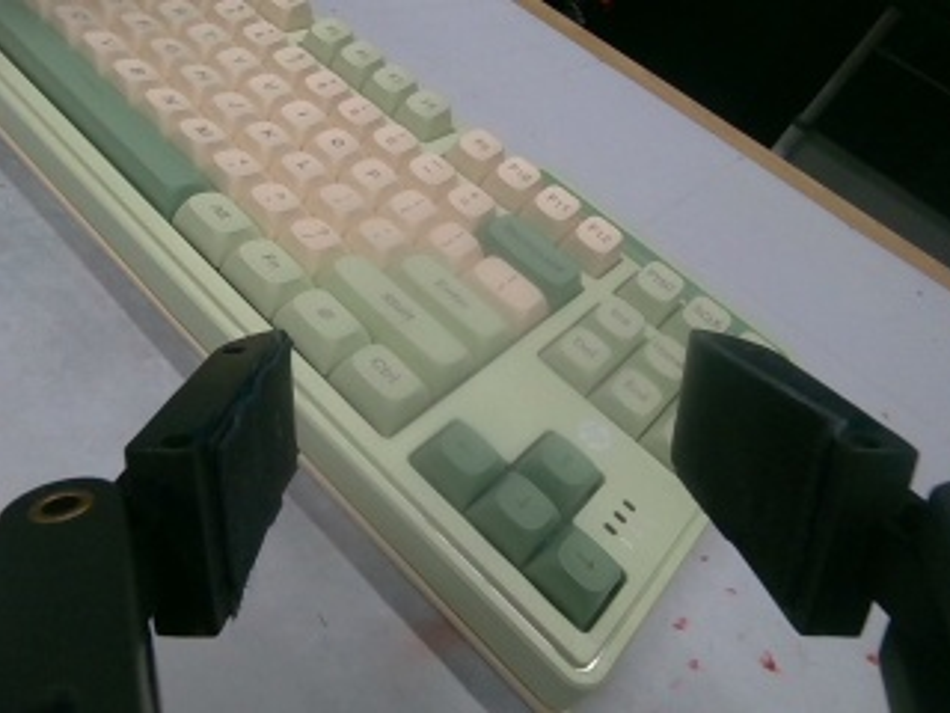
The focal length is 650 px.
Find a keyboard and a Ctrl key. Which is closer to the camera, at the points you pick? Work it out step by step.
Keyboard: at (277, 173), depth ≈ 21.2 cm
Ctrl key: at (378, 381), depth ≈ 16.6 cm
Compare the depths: 16.6 < 21.2
Closer: Ctrl key
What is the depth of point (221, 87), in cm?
22.9
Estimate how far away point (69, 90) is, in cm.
20.6
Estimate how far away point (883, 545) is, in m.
0.066
